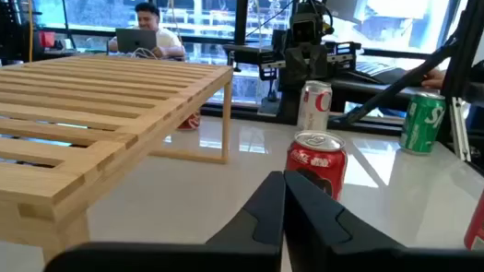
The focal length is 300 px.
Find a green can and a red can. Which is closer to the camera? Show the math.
Green can: at (425, 114), depth ≈ 60.2 cm
Red can: at (317, 156), depth ≈ 29.8 cm
Compare the depths: 29.8 < 60.2
Closer to the camera: red can
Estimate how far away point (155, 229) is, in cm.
35.5
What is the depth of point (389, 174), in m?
0.53
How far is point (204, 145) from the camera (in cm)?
59.8
